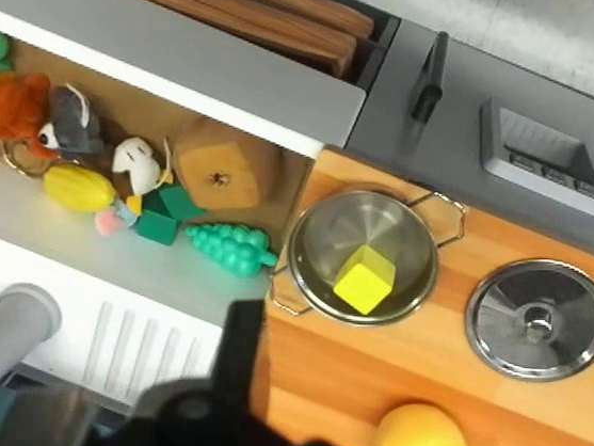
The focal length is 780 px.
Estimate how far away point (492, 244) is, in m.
0.52
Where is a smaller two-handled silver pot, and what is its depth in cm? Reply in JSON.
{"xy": [354, 220], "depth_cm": 52.3}
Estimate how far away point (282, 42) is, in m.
0.72
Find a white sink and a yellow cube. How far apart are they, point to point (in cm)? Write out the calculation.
White sink: pixel (80, 286), depth: about 58.5 cm
Yellow cube: pixel (365, 280), depth: about 51.8 cm
Offset in the image plane: about 21.2 cm
Depth offset = 58.5 - 51.8 = 6.7 cm
Total distance = sqrt(offset in the image plane^2 + depth offset^2) = sqrt(21.2^2 + 6.7^2) = 22.2 cm
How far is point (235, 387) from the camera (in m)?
0.12
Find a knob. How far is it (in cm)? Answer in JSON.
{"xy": [540, 320], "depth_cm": 54.3}
